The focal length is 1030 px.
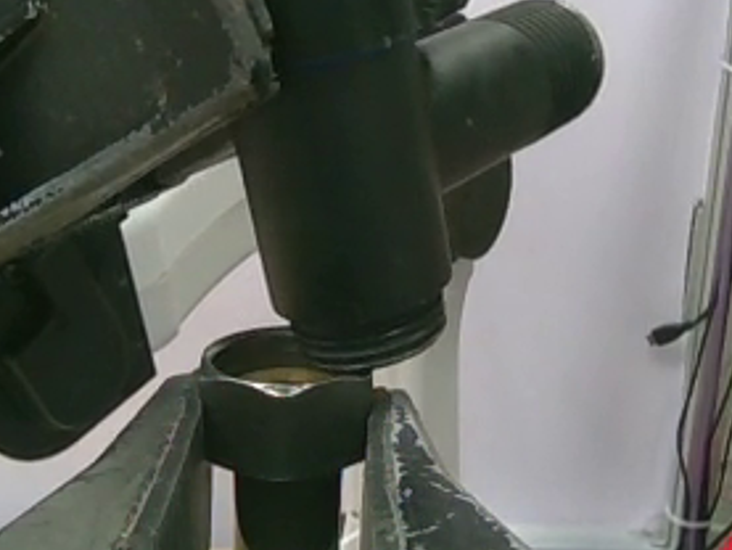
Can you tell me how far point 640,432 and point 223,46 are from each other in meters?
0.856

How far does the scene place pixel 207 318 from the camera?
0.882m

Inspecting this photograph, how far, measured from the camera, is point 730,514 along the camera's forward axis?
905 mm

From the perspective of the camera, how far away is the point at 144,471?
0.346 feet

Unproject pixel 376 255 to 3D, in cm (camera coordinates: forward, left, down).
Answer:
(12.1, -0.1, -0.2)

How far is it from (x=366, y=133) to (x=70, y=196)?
0.135 feet

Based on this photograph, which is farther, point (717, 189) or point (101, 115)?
point (717, 189)

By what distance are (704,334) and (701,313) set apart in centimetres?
1.8

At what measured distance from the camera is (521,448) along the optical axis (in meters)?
0.913

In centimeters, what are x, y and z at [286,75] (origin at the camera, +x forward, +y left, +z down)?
(11.2, 0.9, -2.2)

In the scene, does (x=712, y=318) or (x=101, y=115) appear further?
(x=712, y=318)

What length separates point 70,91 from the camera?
0.416ft

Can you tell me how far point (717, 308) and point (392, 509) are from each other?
0.808m

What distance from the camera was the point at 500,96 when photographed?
0.136 m

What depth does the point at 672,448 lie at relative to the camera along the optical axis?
0.909 meters

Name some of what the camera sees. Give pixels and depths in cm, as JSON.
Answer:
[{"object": "black T-shaped fitting", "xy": [347, 125], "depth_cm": 11.4}]

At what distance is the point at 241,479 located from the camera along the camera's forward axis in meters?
0.136

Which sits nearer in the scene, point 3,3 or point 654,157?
point 3,3
